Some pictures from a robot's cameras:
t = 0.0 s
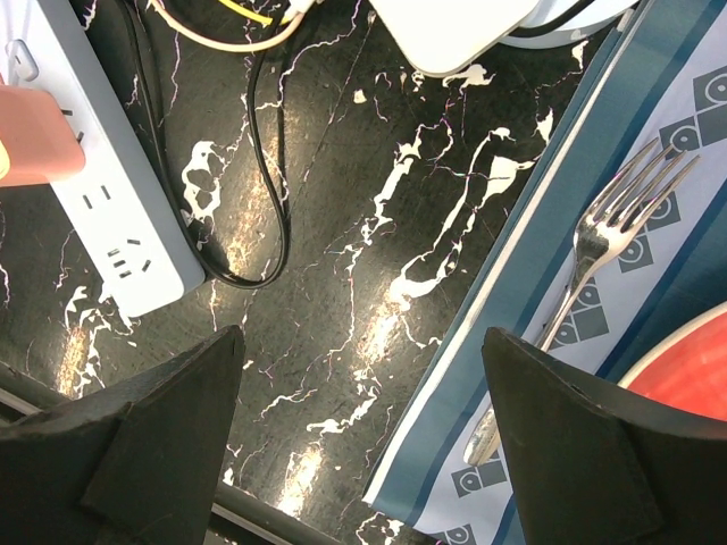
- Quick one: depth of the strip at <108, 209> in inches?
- 8.9 in
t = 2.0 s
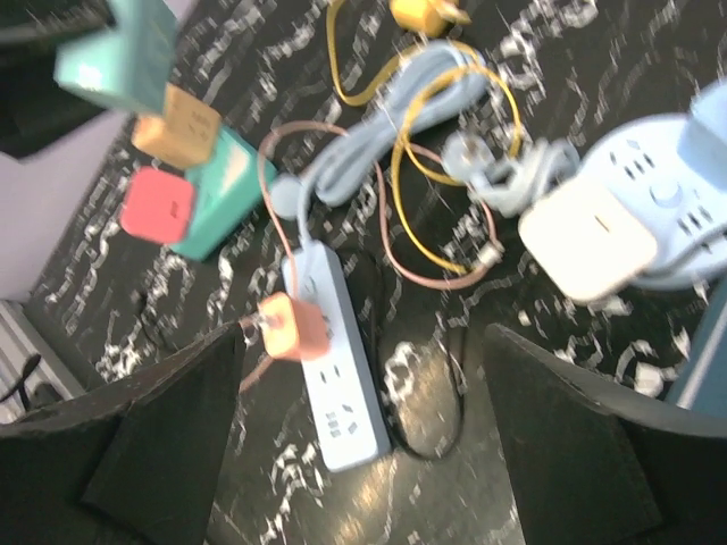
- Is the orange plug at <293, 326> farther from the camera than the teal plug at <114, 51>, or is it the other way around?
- The orange plug
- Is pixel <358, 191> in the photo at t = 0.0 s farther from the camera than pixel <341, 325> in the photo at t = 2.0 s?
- No
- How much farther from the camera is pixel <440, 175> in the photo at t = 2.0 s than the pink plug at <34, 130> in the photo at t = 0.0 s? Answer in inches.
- 6.3 in
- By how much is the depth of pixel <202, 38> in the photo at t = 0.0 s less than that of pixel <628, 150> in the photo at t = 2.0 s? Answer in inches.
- 2.3 in
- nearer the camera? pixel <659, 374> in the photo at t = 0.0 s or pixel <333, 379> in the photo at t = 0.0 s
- Pixel <659, 374> in the photo at t = 0.0 s
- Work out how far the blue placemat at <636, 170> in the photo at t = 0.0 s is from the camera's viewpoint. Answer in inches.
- 8.0 in
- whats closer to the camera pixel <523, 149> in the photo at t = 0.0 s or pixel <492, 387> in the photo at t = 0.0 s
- Pixel <492, 387> in the photo at t = 0.0 s
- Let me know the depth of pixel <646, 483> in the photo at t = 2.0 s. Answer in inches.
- 2.4 in
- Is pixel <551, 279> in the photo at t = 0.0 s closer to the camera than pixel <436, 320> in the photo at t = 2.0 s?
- Yes
